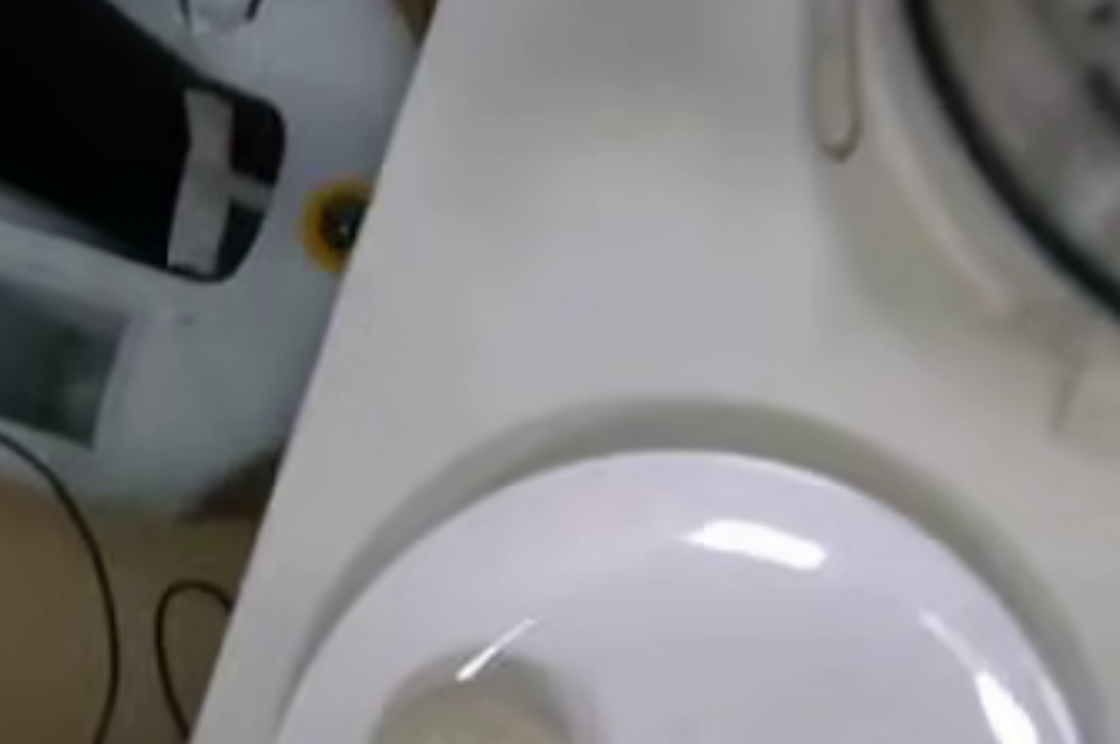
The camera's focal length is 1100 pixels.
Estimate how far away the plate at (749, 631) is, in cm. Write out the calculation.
Real size ≈ 27.4 cm
Edge pixels: (312, 658), (1046, 673)
Size in the image = √((1046 − 312)² + (673 − 658)²) = 734 px
Distance = focal length × real size / size in the image = 1100 × 27.4 / 734 = 41.1 cm
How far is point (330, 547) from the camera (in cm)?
43.7
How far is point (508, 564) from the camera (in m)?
0.417
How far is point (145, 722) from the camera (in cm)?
118.0
